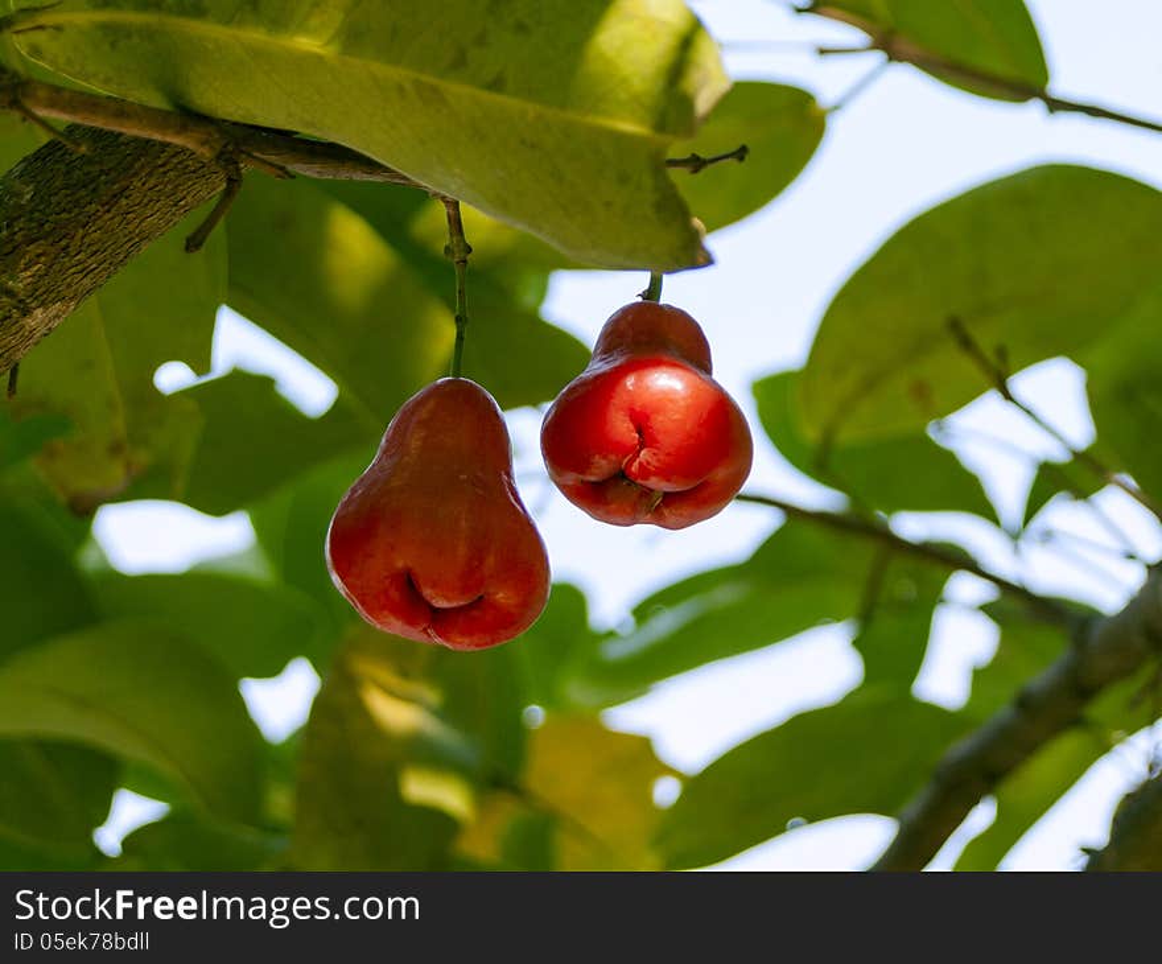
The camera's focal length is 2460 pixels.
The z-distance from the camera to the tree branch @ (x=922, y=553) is 0.707m.
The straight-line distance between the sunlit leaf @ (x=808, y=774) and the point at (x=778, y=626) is 0.085m.
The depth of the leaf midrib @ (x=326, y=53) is 0.457m.
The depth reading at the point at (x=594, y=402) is 0.497m.
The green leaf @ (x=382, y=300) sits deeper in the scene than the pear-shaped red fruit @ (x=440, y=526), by 0.150m.
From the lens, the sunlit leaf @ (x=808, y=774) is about 0.760m away.
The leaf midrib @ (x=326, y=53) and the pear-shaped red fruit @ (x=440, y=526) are 0.096m apart.
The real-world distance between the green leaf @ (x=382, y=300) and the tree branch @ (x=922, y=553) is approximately 0.178m.
